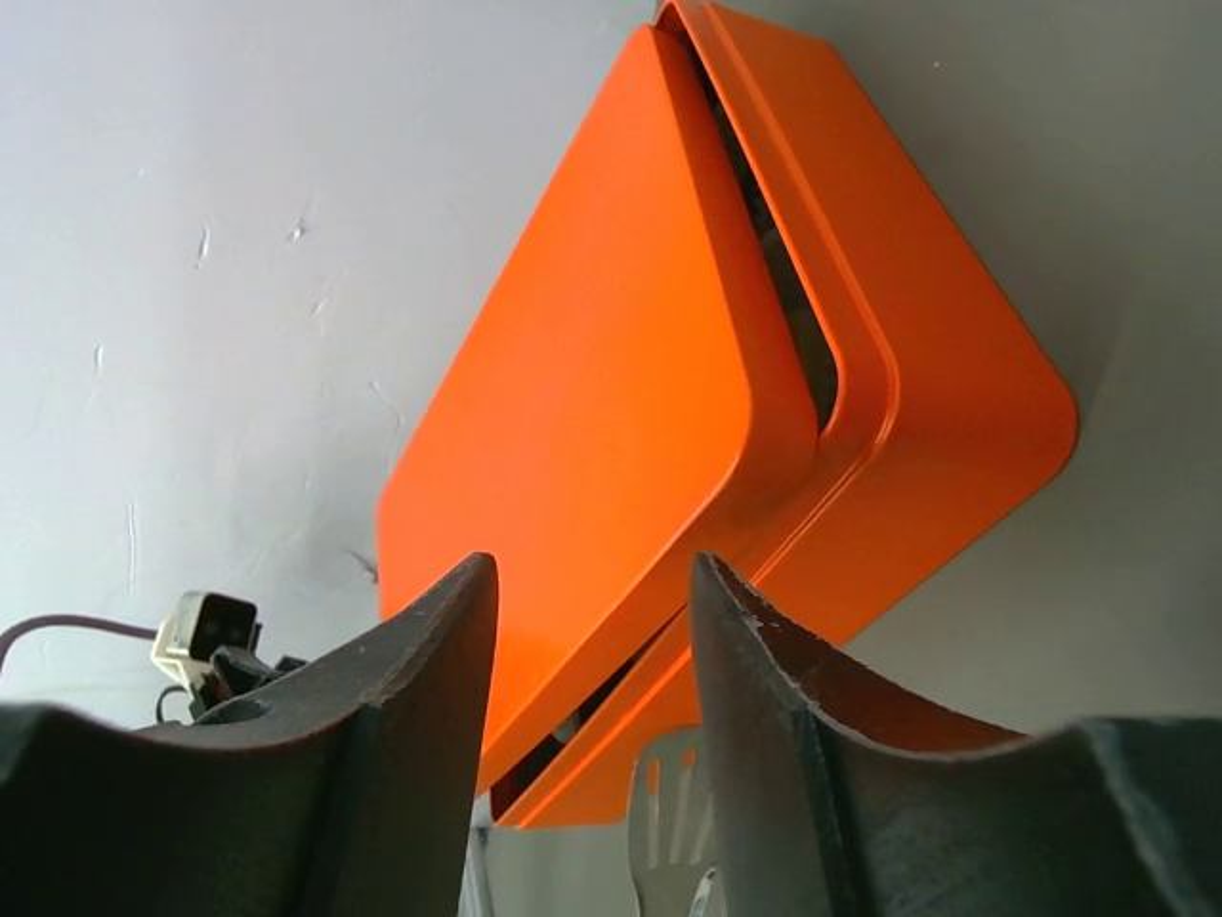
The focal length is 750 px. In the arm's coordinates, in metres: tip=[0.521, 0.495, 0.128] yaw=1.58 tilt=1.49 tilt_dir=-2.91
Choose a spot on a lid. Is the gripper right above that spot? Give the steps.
Lid: at (594, 402)
Going straight down, the gripper lands at: (968, 614)
Error right in the picture ~ -0.039 m
Error up in the picture ~ 0.063 m
Picture right, in the arm's axes = (cos(yaw), sin(yaw)) = (cos(1.58), sin(1.58)) = (-0.009, 1.000)
Picture up, in the arm's axes = (-sin(yaw), cos(yaw)) = (-1.000, -0.009)
Move = error right * picture right + error up * picture up = -0.039 * (-0.009, 1.000) + 0.063 * (-1.000, -0.009) = (-0.063, -0.040) m
Target = tip + move = (0.521, 0.495) + (-0.063, -0.040) = (0.458, 0.455) m
Distance to move = sqrt((-0.063)**2 + (-0.040)**2) = 0.075 m
Lined up (within 0.02 m)? 0.075 >= 0.02, so no
